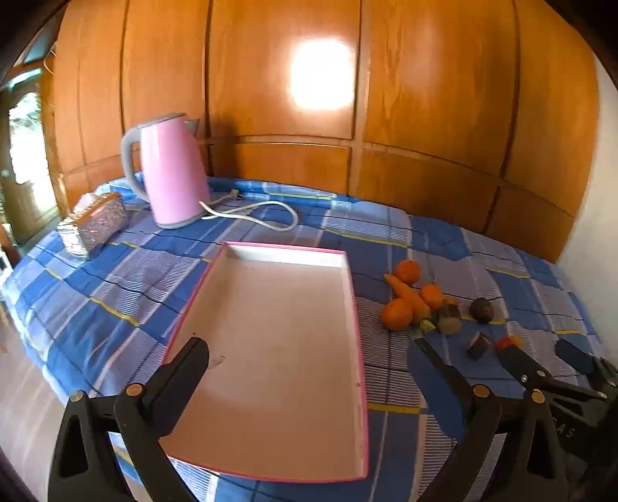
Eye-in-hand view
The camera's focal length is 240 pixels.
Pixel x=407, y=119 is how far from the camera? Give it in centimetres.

Close to 41.1 cm.

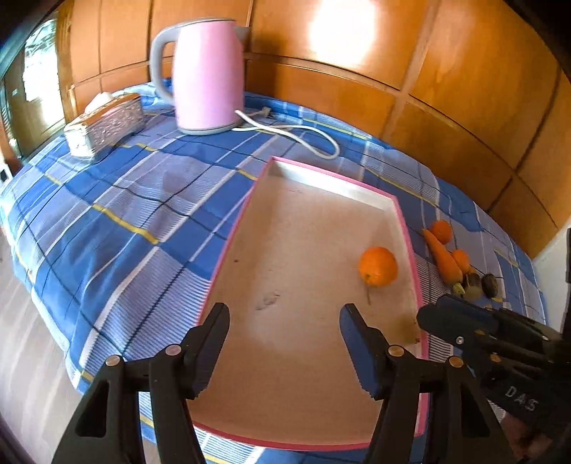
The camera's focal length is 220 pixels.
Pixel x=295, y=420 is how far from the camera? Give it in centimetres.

Close to 12.8 cm.

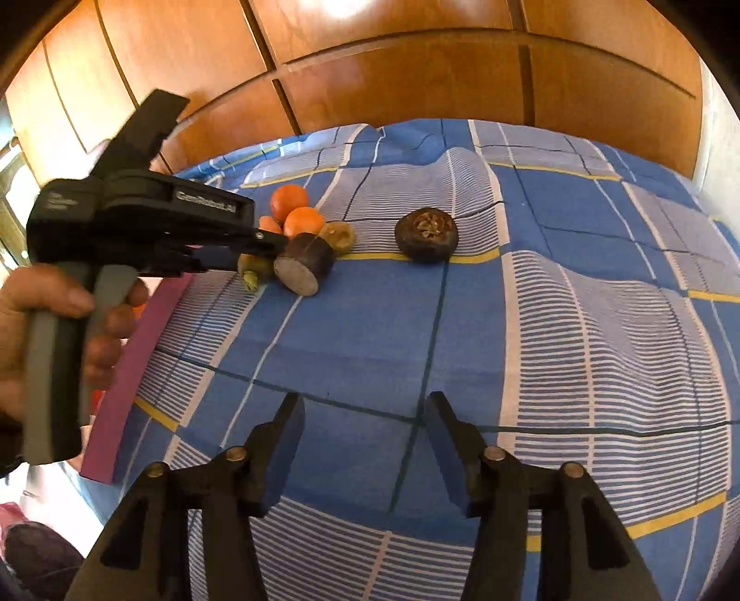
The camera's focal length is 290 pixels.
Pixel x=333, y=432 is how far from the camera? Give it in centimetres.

Close to 12.4 cm.

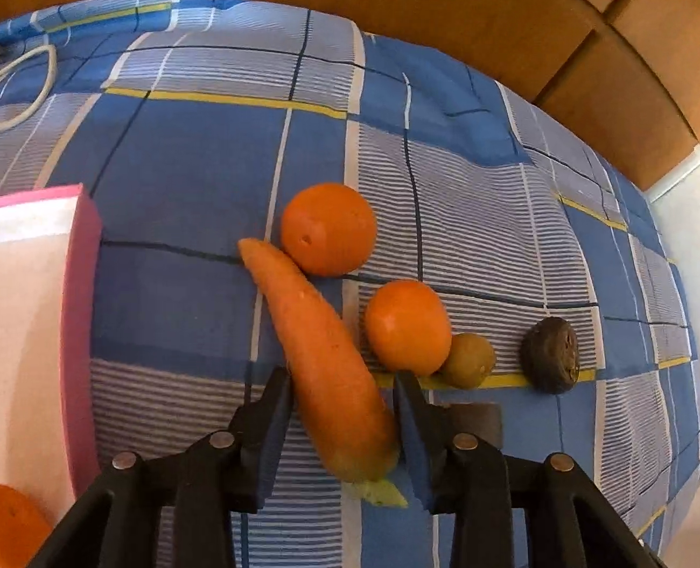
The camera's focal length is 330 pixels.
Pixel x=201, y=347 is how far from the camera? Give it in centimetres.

Close to 11.8 cm.

